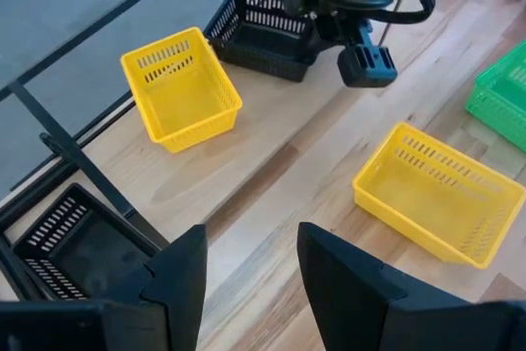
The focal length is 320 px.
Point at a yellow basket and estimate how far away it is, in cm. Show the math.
Position in the image: (430, 190)
Edge pixels: (412, 239), (460, 152)
Size in pixels = sqrt((460 - 412)**2 + (239 - 152)**2) = 99 px
Real size ~ 11.6 cm
Distance = focal length * real size / size in pixels = 320 * 11.6 / 99 = 37.5 cm
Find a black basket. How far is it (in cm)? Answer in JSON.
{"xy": [81, 249], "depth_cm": 43.2}
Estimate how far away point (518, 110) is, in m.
0.391
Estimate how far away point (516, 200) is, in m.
0.346
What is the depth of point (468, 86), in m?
0.475
